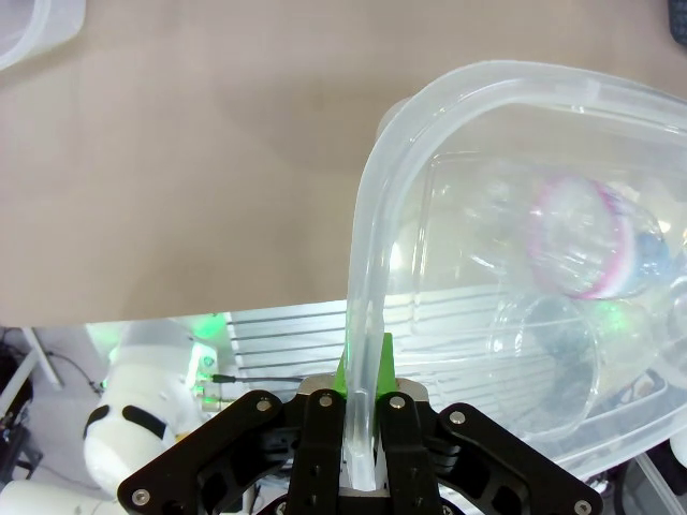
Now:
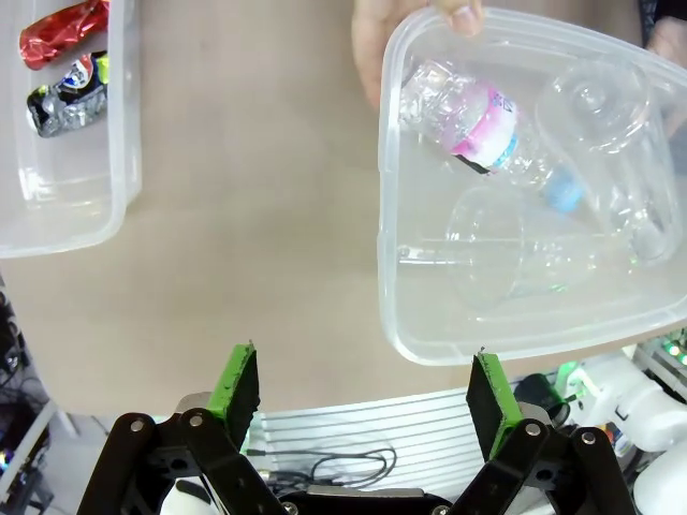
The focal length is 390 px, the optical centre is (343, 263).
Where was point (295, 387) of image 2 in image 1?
[258, 272]
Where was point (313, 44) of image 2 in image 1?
out of view
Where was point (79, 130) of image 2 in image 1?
out of view
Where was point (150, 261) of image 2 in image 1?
[85, 110]
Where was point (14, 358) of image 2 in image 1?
out of view
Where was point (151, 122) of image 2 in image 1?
out of view
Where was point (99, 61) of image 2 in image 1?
out of view
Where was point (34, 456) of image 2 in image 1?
[18, 411]
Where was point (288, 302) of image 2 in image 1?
[245, 149]
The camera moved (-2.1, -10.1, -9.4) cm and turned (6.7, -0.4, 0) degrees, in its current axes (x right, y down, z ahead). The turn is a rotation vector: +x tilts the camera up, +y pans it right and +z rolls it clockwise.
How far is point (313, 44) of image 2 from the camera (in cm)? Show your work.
Same point in image 1: out of view, so can't triangulate
Depth by eye: about 32.8 cm
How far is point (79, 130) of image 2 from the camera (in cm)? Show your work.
Same point in image 1: out of view, so can't triangulate
Depth by eye: about 32.6 cm
